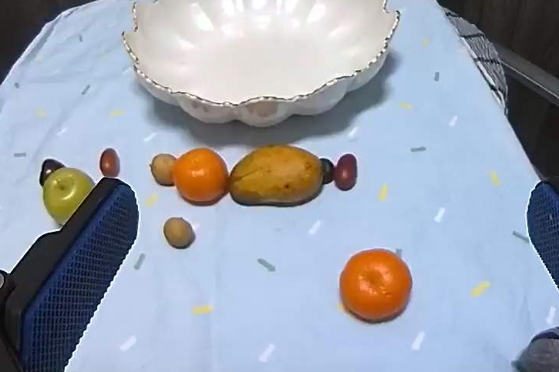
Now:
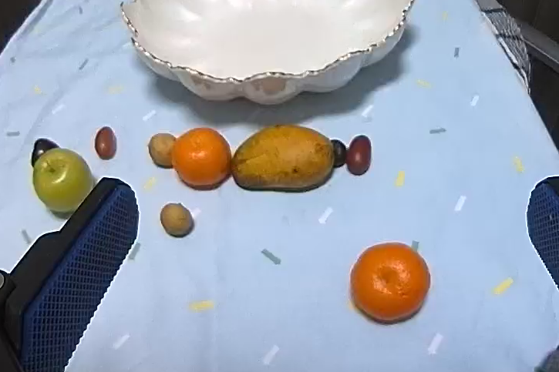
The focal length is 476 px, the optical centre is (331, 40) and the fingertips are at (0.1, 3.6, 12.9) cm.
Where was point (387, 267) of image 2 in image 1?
[372, 270]
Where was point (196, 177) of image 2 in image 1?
[195, 193]
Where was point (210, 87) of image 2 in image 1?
[207, 110]
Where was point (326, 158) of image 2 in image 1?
[315, 175]
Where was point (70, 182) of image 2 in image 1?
[78, 198]
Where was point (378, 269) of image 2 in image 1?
[363, 271]
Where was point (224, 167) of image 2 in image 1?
[222, 184]
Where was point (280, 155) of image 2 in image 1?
[273, 173]
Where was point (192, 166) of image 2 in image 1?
[192, 184]
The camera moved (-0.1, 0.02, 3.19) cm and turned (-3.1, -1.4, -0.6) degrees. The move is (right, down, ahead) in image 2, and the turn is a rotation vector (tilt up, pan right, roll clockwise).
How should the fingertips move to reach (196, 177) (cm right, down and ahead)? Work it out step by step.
Match in image 1: (195, 193)
Lens distortion: too large to triangulate
Depth by eye ≈ 33.1 cm
Right of the camera ≈ -10.0 cm
Down from the camera ≈ 10.1 cm
From the fingertips = (right, down, depth) - fingertips = (-10.0, 10.1, 33.1) - (0.1, 3.6, 12.9) = (-10.1, 6.5, 20.2) cm
If I closed now, would that point be between the fingertips? no
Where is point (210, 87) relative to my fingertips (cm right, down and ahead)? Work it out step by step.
Match in image 1: (207, 110)
Lens distortion: too large to triangulate
Depth by eye ≈ 36.2 cm
Right of the camera ≈ -9.5 cm
Down from the camera ≈ 3.6 cm
From the fingertips = (right, down, depth) - fingertips = (-9.5, 3.6, 36.2) - (0.1, 3.6, 12.9) = (-9.6, 0.0, 23.3) cm
If I closed now, would that point be between the fingertips? no
